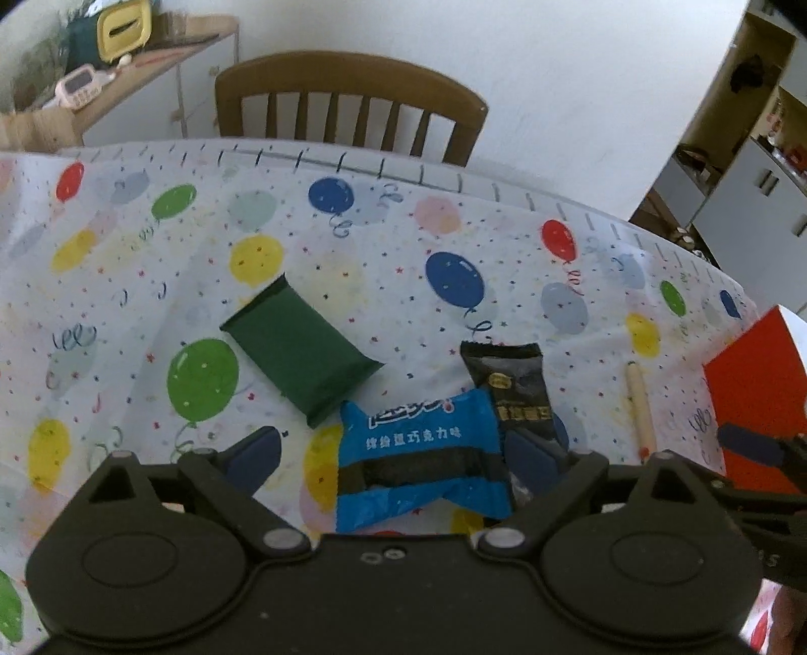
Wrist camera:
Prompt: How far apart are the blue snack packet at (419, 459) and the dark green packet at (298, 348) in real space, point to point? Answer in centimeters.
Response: About 9.2 centimeters apart.

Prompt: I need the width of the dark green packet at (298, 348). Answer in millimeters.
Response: Looks like 47 millimeters.

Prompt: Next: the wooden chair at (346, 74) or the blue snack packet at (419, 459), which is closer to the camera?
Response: Closer: the blue snack packet

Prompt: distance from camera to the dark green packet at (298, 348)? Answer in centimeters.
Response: That's 20.4 centimeters.

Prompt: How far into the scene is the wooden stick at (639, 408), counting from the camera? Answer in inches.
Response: 9.3 inches from the camera.

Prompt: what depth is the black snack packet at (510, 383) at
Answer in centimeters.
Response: I'd estimate 19.9 centimeters.

